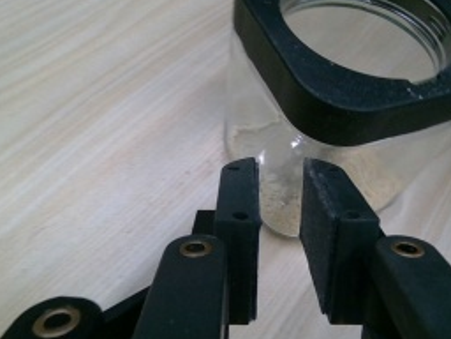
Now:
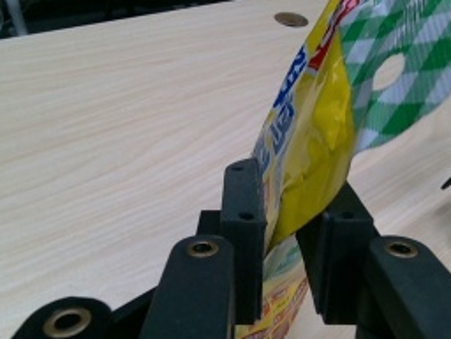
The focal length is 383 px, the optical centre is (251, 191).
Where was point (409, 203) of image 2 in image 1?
[168, 84]
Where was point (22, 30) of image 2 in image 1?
out of view
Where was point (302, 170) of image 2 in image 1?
moved
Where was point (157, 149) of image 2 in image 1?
out of view
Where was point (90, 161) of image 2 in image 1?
out of view
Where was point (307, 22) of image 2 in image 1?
out of view
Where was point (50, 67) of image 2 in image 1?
out of view
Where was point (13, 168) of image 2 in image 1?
out of view
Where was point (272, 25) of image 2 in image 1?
out of view
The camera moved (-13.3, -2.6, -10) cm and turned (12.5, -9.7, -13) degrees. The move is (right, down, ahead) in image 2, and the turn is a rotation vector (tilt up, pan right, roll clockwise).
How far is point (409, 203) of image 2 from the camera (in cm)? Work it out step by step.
Same point in image 1: (168, 84)
Lens distortion: small
Corrected for the turn = (168, 84) rotated by (-12.5, 9.7, 13) degrees = (251, 163)
Disparity in x = 251 − 409 = -158 px
Pixels from centre = 251 − 251 = 0 px
Depth = (focal length × move right − pixels from centre × move ahead) ÷ disparity = (383 × (-13.3) − 0 × (-10)) ÷ (-158) = (-5093.9 − 0) ÷ (-158) = -5093.9 ÷ (-158) = 32.2 cm
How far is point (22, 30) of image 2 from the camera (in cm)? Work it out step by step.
Same point in image 1: out of view, so can't triangulate
Estimated depth ≈ 141.8 cm
